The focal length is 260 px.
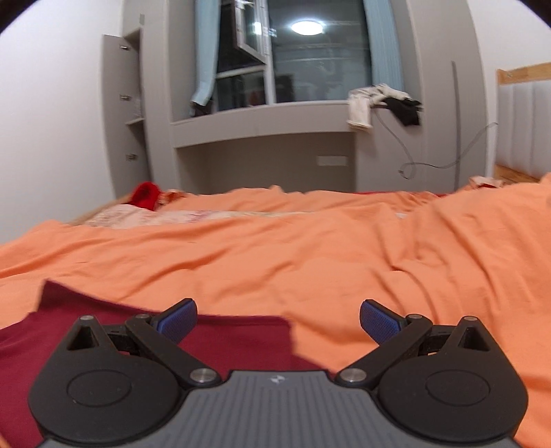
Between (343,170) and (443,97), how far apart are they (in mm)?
1067

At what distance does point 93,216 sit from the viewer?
3.073 ft

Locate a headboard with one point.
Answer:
(523, 120)

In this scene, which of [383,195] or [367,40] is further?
[367,40]

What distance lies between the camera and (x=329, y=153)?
2.069 meters

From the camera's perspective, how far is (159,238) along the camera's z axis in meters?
0.562

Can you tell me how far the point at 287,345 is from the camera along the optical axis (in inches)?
9.29

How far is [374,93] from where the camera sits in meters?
1.443

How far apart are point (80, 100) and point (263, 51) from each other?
1.652m

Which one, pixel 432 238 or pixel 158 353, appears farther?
pixel 432 238

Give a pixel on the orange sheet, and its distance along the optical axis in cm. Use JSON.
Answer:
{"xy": [310, 258], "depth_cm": 42.4}

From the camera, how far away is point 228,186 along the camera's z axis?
7.726 feet

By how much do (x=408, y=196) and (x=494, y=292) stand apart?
90.0 cm

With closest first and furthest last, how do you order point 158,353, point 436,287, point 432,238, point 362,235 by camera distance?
point 158,353 → point 436,287 → point 432,238 → point 362,235

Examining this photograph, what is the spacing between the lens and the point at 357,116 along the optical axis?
1.382 metres

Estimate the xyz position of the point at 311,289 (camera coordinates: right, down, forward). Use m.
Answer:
(0.043, 0.065, 0.338)

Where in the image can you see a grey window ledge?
[262,116]

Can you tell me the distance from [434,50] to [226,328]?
1.950 metres

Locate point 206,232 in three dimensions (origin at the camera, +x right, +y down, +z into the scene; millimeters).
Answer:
(-167, -19, 577)

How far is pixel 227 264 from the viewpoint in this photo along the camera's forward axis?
1.398 ft
